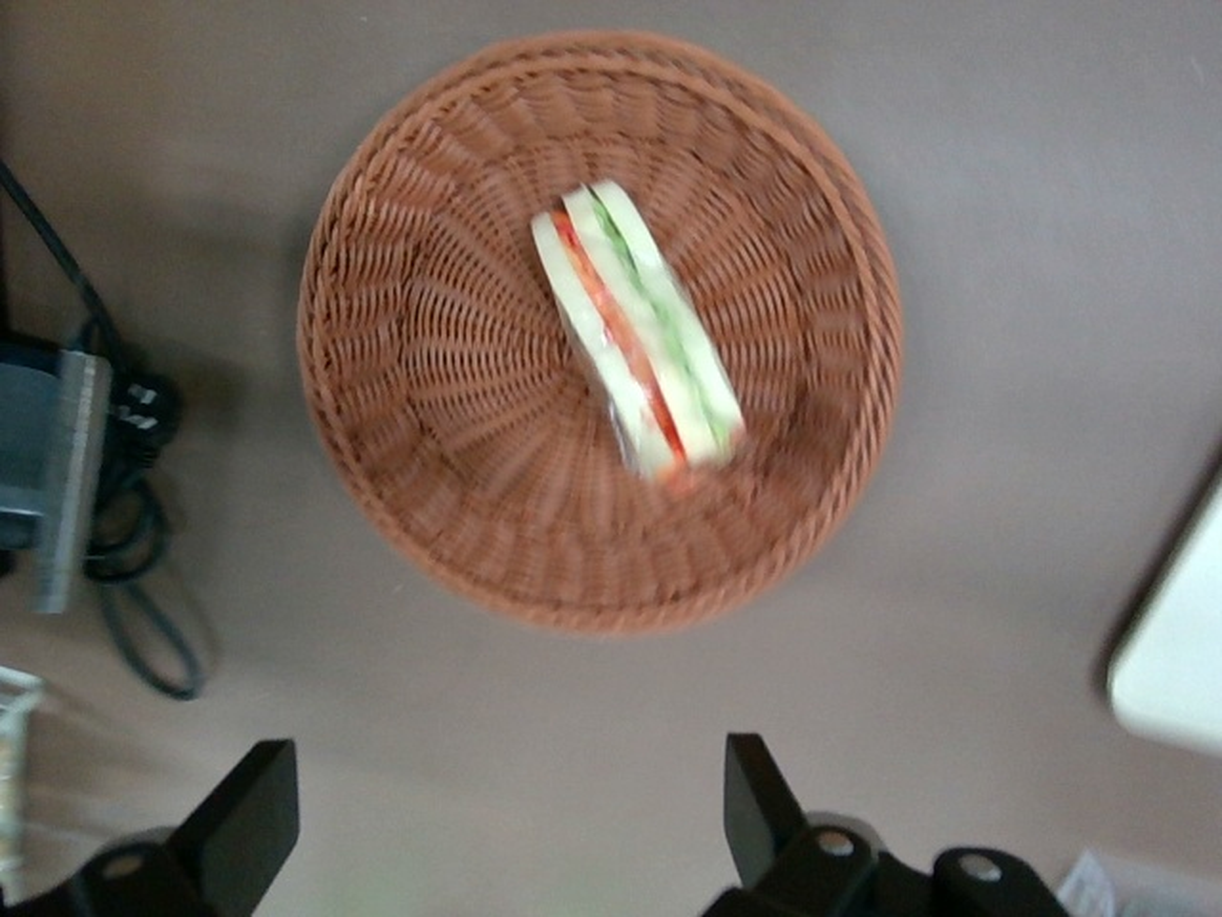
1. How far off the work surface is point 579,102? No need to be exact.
~32 millimetres
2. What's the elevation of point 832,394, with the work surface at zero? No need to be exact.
~33 millimetres
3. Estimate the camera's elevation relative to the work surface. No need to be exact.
~408 millimetres
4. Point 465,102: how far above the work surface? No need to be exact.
~50 millimetres
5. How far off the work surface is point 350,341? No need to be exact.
~35 millimetres
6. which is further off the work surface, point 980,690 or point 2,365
Point 2,365
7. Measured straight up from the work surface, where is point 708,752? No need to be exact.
~0 millimetres
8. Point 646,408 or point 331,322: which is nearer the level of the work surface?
Point 331,322
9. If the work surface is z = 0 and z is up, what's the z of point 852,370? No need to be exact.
~43 millimetres
